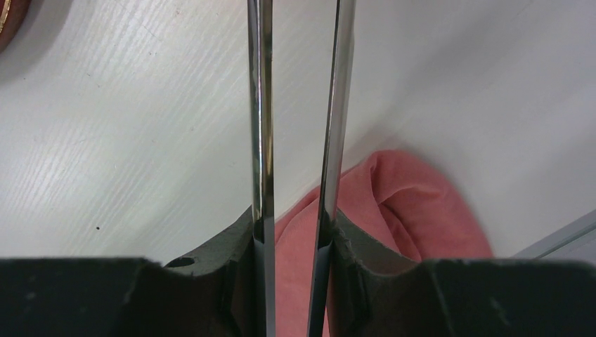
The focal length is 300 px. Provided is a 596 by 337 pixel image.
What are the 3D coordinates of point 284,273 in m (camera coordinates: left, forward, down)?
(0.010, 0.246, 0.084)

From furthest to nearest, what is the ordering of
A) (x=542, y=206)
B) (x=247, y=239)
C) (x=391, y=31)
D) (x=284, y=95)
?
(x=542, y=206)
(x=284, y=95)
(x=391, y=31)
(x=247, y=239)

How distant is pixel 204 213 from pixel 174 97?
0.329ft

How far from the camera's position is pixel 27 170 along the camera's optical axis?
0.806 ft

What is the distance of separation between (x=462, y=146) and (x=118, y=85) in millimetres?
248

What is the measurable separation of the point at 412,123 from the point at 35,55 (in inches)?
10.24

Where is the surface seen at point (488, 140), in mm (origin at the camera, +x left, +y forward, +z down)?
(-138, 217, -21)

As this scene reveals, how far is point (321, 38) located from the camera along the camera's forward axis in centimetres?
19.0

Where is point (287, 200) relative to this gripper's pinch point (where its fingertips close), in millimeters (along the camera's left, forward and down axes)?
(6, 98, 8)

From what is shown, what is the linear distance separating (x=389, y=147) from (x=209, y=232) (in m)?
0.168

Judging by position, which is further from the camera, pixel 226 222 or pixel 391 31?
pixel 226 222

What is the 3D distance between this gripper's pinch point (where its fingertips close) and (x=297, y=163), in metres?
0.085

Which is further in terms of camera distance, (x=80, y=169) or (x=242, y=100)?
(x=80, y=169)

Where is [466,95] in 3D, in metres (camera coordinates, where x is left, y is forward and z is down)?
(-0.114, 0.202, -0.050)

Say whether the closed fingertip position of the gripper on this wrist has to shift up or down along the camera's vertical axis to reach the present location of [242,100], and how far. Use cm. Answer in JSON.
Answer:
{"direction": "up", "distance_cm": 6.5}

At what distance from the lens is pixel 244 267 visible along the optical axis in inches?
3.02

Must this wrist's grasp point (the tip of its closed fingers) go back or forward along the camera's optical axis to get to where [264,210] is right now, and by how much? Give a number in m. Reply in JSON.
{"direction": "back", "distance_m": 0.026}

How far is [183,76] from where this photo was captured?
0.671ft

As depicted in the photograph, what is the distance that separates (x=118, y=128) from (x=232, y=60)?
0.103m

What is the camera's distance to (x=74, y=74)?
8.13 inches

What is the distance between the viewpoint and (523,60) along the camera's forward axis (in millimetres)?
190

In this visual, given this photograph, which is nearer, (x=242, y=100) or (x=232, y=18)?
(x=232, y=18)

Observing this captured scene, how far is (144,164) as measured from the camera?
0.781 feet

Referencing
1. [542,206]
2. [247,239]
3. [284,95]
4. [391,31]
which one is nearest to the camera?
[247,239]

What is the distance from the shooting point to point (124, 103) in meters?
0.215

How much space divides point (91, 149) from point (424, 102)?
25.0 centimetres

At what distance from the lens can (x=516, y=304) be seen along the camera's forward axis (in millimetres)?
31
